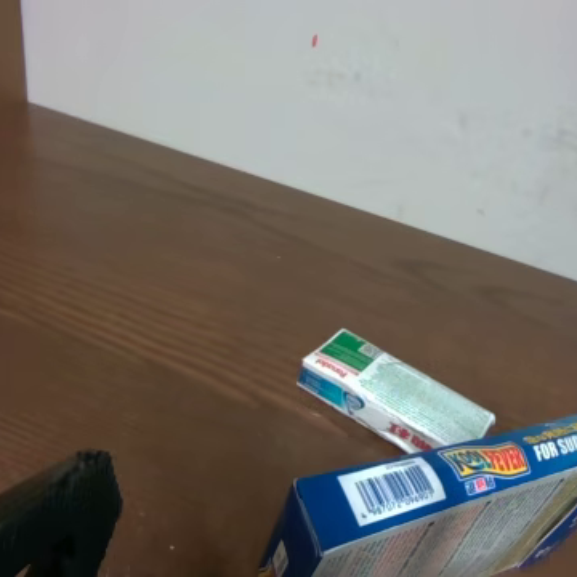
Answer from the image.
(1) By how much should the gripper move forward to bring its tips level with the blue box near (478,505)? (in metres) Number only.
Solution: 0.060
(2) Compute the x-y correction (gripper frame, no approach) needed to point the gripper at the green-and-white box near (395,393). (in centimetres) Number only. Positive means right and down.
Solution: [2.7, 13.0]
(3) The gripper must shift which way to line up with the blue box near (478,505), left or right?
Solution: right
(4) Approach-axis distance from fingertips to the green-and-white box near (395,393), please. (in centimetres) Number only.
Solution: 19.4
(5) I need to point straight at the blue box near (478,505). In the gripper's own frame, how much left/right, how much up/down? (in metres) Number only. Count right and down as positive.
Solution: [0.045, 0.077]
